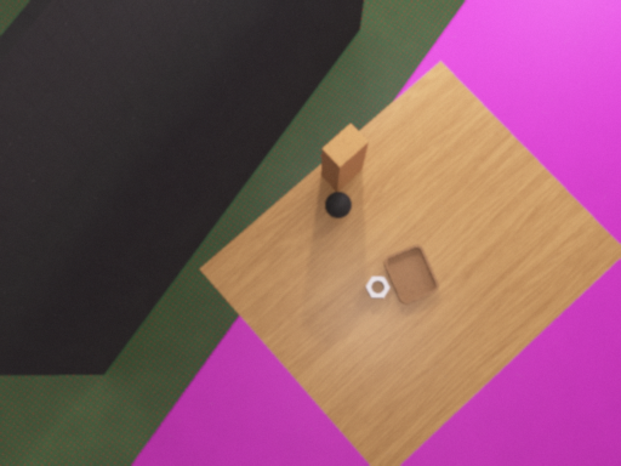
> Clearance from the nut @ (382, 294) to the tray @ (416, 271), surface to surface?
approx. 0.8 cm
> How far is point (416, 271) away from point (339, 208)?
approx. 15.9 cm
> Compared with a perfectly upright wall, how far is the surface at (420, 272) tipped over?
approx. 89°
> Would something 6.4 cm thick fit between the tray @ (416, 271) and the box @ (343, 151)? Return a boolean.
true
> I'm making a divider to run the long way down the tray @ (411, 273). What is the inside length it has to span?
approx. 7.2 cm
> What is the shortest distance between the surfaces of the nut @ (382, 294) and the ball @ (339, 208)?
approx. 10.3 cm
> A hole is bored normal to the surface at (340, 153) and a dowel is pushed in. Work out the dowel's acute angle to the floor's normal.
approx. 0°
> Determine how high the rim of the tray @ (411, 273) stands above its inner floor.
approx. 0.8 cm
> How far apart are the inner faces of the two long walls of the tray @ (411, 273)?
approx. 5.7 cm
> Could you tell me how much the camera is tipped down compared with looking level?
approx. 80°
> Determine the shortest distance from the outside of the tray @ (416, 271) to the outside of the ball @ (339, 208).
approx. 9.0 cm
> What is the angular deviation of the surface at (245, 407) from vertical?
approx. 90°
